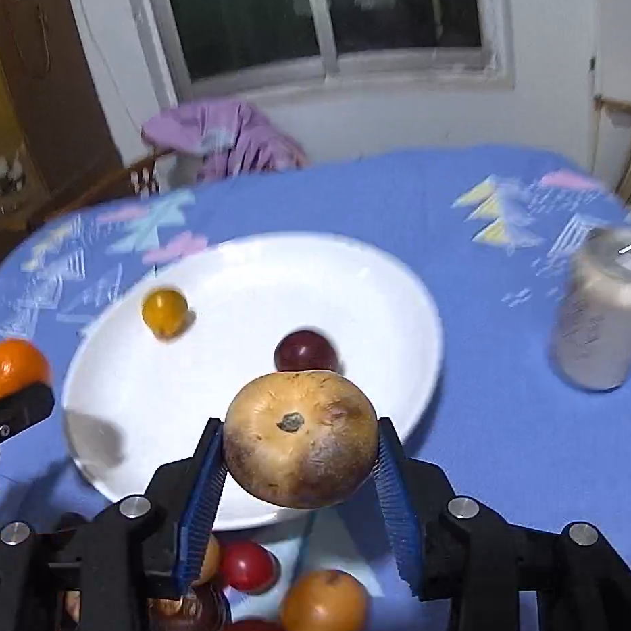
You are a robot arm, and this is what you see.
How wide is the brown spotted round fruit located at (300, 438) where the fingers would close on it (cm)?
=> About 4.2 cm.
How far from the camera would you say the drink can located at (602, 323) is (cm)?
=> Its depth is about 18.9 cm.
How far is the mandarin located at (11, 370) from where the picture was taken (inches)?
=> 6.5 in.
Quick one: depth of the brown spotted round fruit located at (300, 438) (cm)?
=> It's roughly 10.4 cm from the lens.
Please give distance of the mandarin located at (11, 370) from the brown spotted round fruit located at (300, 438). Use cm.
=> I get 15.3 cm.
